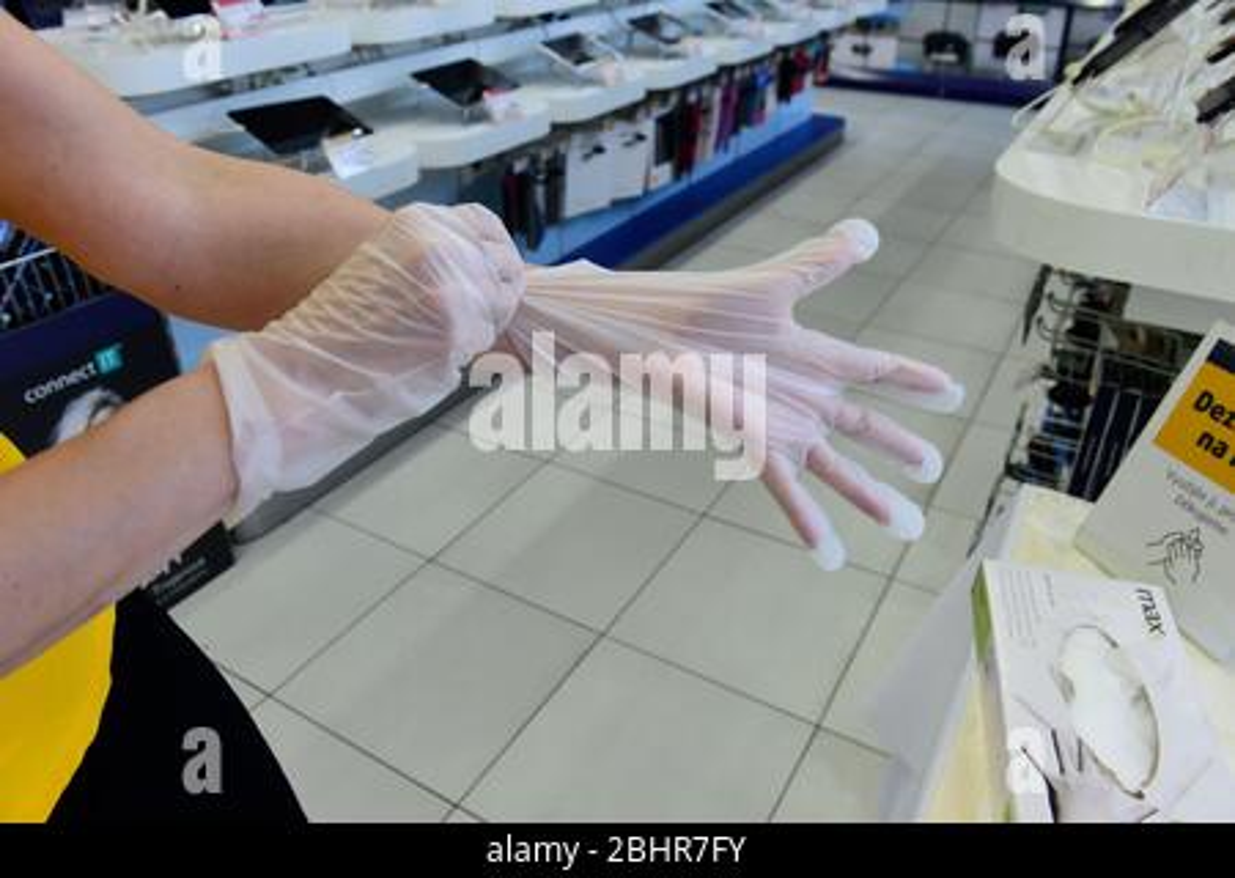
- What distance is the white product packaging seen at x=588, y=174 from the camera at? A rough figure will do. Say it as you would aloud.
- one hundred ninety-nine centimetres
